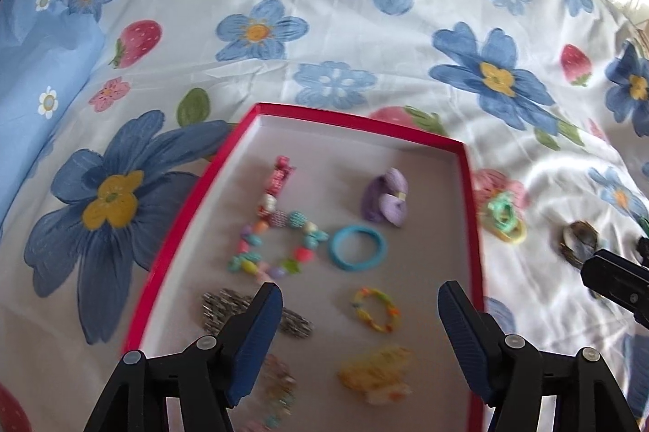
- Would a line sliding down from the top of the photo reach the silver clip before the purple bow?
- No
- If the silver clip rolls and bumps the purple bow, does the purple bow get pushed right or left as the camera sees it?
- Right
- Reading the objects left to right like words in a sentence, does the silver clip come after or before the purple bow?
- Before
